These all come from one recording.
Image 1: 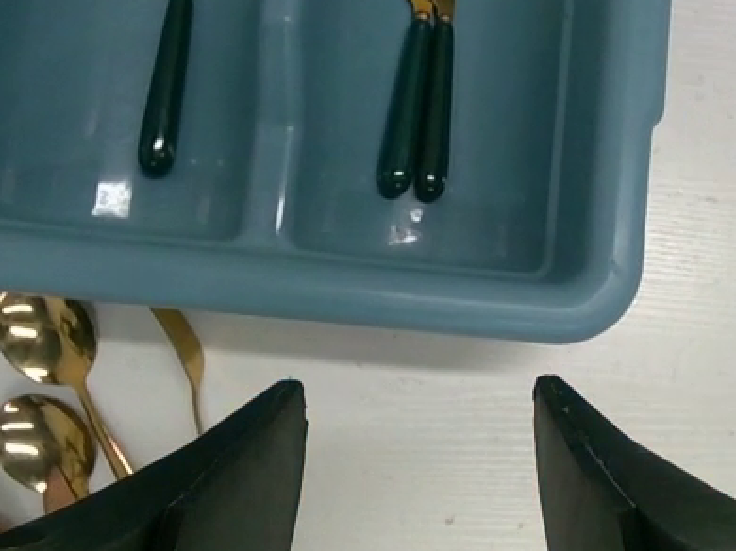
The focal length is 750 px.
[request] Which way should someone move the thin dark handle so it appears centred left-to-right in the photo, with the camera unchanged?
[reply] Right.
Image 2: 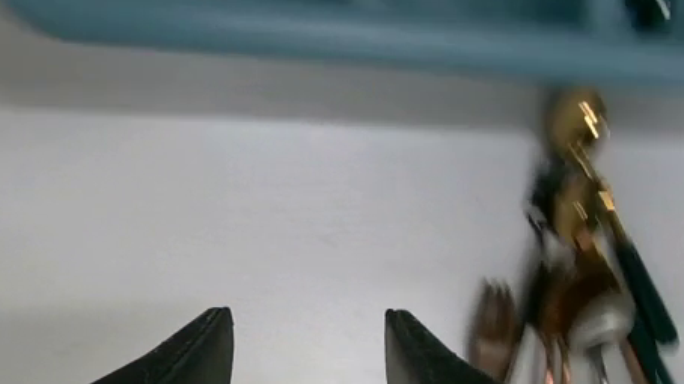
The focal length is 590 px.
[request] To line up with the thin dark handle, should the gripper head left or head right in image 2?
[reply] Right.
